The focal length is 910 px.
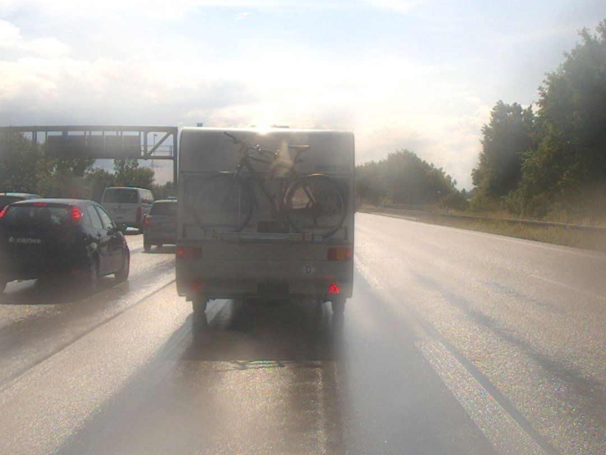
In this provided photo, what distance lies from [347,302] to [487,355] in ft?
7.75

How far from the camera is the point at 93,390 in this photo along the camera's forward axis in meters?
7.24

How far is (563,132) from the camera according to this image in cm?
4249

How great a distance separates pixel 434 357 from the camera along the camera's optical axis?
9.00m

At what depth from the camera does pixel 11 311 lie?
1243cm

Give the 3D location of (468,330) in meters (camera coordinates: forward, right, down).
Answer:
(10.96, 2.01, 1.19)

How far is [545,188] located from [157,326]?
48.6 metres

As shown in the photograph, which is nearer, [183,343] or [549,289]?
[183,343]

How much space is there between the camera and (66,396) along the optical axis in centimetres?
713

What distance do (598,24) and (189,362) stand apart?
3927 cm

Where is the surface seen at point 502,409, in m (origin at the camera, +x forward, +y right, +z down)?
(6.65, 1.46, 1.28)

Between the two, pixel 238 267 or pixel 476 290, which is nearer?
pixel 238 267

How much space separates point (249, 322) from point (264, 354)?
216 centimetres

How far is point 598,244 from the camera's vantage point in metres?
31.4

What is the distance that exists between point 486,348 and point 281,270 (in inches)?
102

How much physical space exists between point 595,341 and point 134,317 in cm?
576

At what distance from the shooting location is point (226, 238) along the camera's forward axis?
10386mm

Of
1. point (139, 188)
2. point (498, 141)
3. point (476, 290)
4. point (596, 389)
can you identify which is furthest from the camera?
point (498, 141)

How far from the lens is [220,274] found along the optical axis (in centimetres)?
1065

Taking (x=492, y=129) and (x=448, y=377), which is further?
(x=492, y=129)

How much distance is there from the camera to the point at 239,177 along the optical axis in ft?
34.5

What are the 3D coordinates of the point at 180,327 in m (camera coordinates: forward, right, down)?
(10.81, -1.45, 1.12)

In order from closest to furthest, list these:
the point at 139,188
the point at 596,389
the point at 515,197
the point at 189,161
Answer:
the point at 596,389, the point at 189,161, the point at 139,188, the point at 515,197
